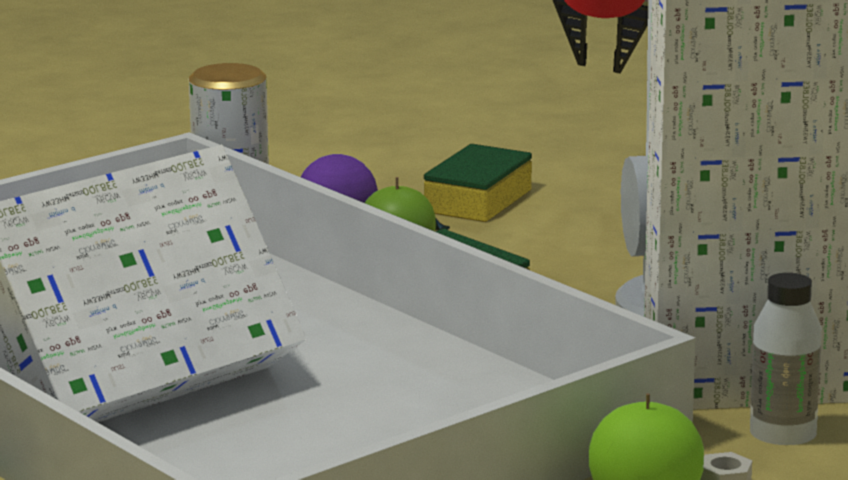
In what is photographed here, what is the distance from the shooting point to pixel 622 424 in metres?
1.710

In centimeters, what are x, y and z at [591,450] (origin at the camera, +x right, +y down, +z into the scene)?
(10.9, 13.7, 172.5)

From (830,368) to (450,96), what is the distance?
78.8cm

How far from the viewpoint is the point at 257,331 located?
1.889 m

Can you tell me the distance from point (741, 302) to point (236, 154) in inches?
20.36

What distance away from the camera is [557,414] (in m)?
1.748

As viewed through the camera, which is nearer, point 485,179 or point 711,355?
point 711,355

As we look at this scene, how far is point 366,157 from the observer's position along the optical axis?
2418 mm

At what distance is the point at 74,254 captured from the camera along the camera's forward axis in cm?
183.6

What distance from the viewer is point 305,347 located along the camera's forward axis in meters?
1.992

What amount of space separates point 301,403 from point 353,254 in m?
0.223

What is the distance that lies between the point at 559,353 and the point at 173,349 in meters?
0.283

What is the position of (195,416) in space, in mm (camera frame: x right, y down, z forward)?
(-162, 125, 1875)

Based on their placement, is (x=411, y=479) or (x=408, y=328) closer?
(x=411, y=479)

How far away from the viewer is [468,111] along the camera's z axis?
2546 millimetres

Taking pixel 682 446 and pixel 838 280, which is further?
pixel 838 280

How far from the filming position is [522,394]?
5.675 feet

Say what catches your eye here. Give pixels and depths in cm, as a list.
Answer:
- box (139, 286): 185.3 cm
- sponge (478, 182): 224.4 cm
